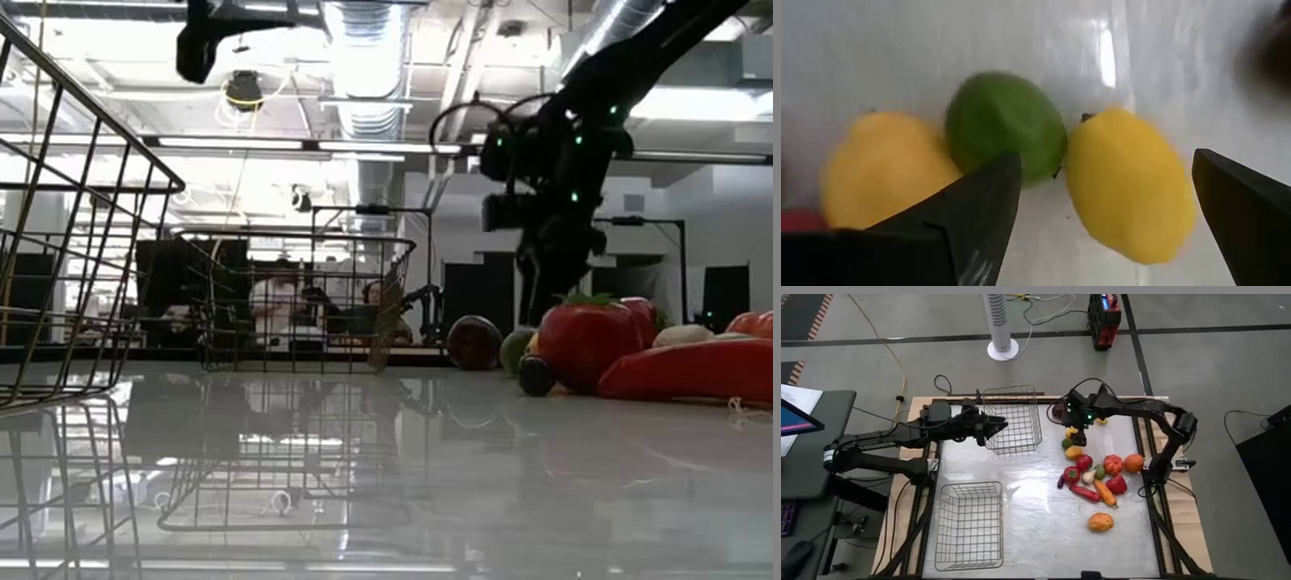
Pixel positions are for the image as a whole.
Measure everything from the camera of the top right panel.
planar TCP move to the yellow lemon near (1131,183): right by 1.2 centimetres, then down by 1.6 centimetres
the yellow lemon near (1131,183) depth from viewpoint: 12.6 centimetres
